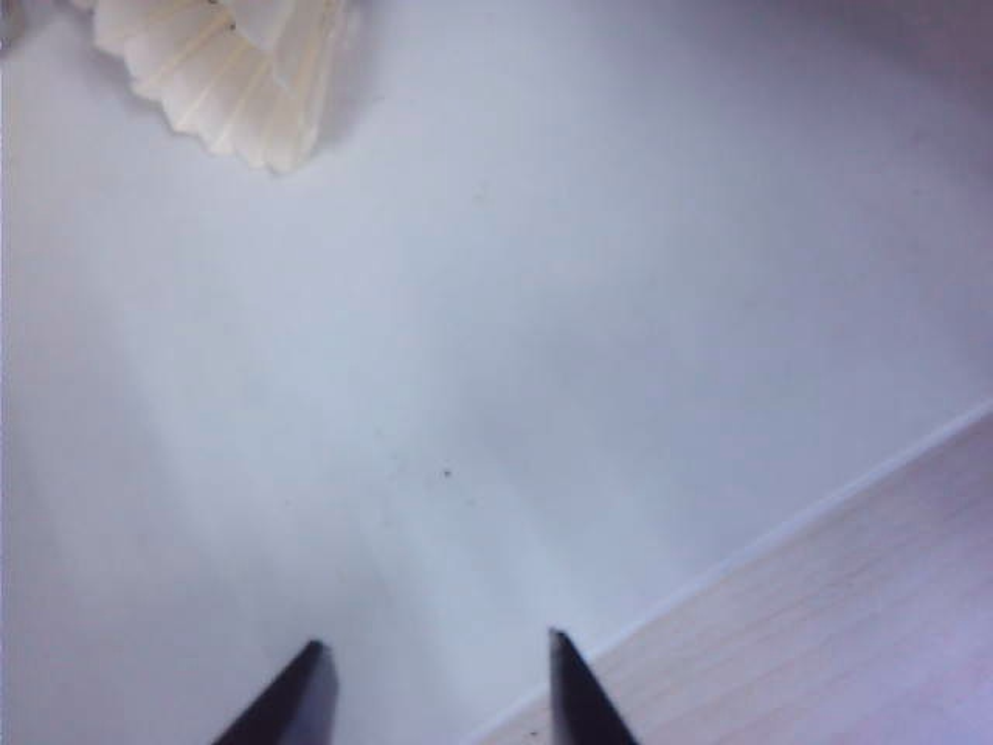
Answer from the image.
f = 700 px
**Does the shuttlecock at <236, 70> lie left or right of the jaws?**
Left.

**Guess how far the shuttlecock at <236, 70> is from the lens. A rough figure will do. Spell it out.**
Twenty-one centimetres.

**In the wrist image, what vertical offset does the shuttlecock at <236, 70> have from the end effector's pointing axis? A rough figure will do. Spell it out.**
Up: six centimetres.

